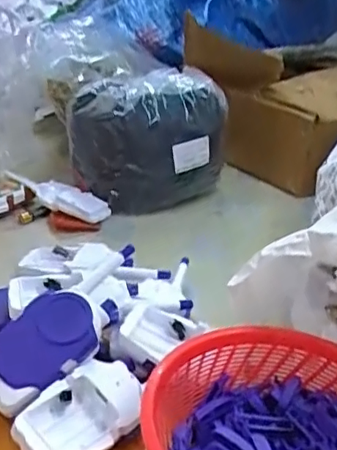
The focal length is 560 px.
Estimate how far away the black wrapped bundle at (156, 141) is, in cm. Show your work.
Edge pixels: (66, 123), (226, 123)
True size ≈ 23.4 cm
Apparent size = 226 − 66 = 160 px
Depth = focal length × true size ÷ apparent size = 560 × 23.4 ÷ 160 = 81.9 cm
